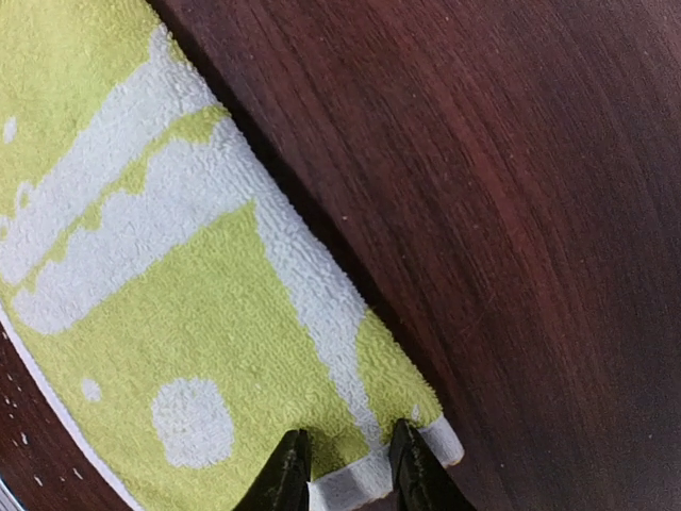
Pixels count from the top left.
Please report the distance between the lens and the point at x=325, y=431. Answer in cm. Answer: 9.3
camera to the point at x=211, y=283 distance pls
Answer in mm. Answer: 90
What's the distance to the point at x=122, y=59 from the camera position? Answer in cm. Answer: 8.3
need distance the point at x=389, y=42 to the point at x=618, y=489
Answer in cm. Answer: 17.8
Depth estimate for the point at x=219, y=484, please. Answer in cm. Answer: 9.9
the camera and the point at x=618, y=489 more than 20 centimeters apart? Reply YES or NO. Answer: NO
